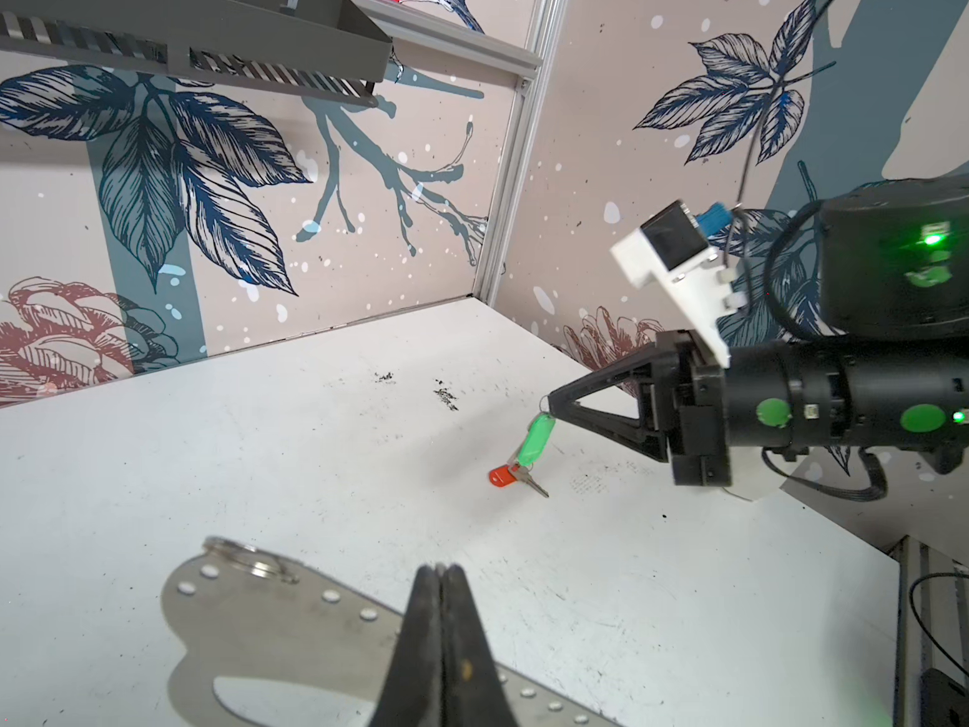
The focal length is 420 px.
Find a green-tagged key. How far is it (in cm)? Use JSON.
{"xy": [541, 426], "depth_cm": 31.9}
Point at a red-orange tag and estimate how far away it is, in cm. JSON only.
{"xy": [499, 475], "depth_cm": 48.8}
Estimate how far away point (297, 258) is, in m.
0.646
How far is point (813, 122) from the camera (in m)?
0.504
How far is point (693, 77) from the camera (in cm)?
58.5
